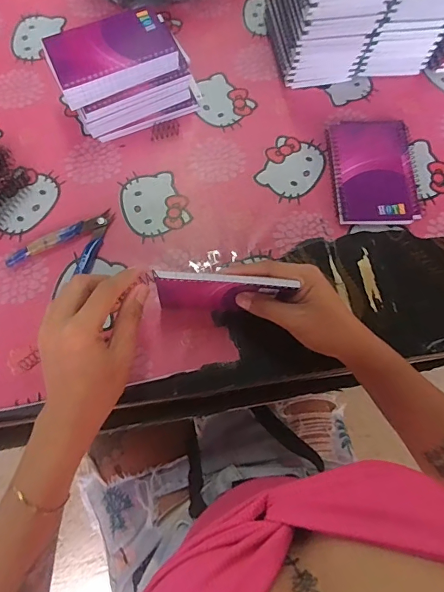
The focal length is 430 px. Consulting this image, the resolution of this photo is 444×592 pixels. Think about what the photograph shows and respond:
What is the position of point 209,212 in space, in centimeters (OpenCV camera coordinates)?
(-1.5, -9.9, 49.7)

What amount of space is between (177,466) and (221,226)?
315 millimetres

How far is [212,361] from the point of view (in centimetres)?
45.2

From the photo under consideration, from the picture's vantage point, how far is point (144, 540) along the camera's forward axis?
0.543m

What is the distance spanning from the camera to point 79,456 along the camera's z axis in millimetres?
352

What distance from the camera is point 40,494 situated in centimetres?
34.0

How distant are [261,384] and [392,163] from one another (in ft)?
0.980

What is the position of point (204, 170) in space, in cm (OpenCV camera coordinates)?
(-2.1, -15.3, 51.1)

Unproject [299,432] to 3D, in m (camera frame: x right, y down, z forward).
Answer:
(0.101, 0.175, 0.596)

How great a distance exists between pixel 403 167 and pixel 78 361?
1.381 feet

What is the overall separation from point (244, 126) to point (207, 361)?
0.967 ft

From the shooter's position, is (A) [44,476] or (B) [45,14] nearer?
(A) [44,476]

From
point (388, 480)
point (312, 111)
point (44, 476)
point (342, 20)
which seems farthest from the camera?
point (312, 111)

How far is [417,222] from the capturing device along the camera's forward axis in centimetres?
50.5

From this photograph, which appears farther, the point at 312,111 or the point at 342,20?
the point at 312,111

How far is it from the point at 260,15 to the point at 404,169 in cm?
30.0

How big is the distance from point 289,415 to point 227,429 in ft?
0.309

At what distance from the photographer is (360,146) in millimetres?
516

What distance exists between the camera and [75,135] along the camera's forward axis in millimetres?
513

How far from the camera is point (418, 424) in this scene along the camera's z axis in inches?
16.72

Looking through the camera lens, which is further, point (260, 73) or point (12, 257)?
point (260, 73)

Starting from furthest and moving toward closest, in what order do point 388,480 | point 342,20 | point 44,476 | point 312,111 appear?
point 312,111
point 342,20
point 44,476
point 388,480

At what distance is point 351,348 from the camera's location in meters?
0.409
